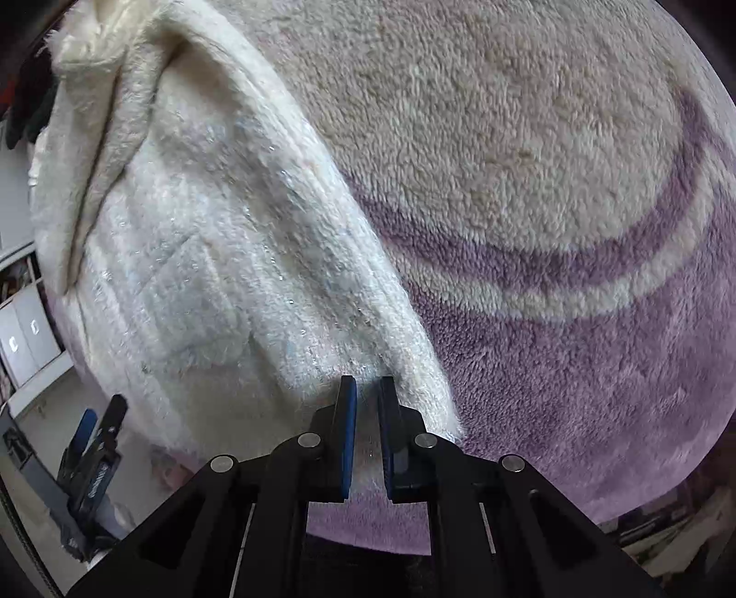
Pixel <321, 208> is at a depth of 11.1 centimetres.
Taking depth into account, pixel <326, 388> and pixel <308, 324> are 3.2 centimetres apart.
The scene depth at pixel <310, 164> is 10.8 centimetres.
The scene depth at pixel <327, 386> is 13.2 centimetres.
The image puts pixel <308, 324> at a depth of 12.7 centimetres.
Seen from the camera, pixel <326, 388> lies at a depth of 13.2 centimetres.
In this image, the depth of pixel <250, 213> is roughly 11.7 centimetres.
